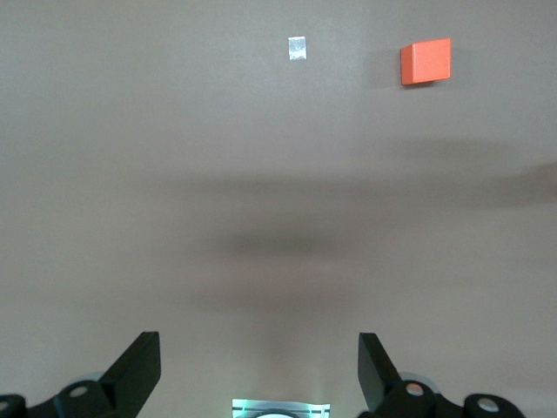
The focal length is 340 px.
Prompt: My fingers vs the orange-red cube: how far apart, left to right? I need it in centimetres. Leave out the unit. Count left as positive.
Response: -20.2

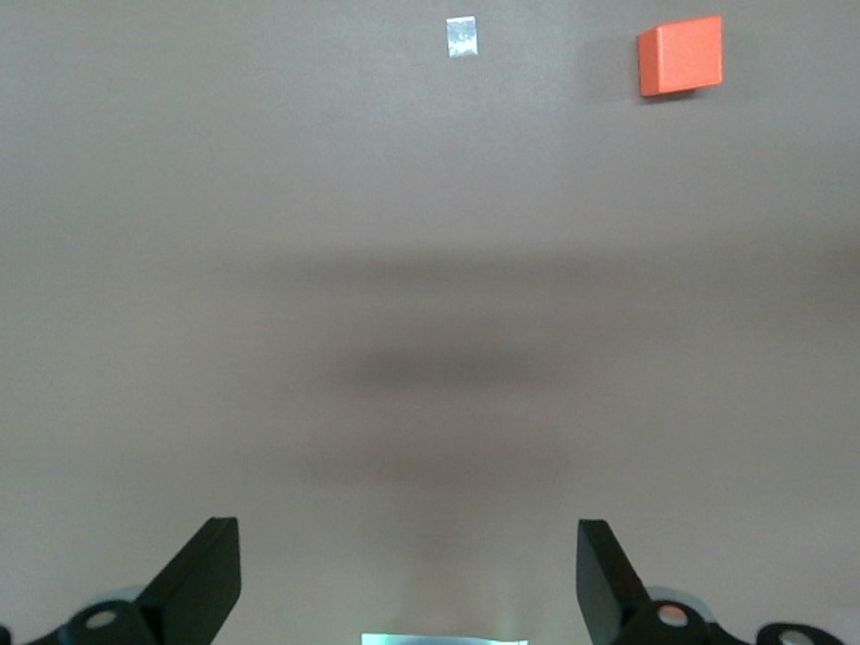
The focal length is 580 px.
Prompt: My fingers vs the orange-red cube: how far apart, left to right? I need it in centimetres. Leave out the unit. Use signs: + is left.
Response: -19.4

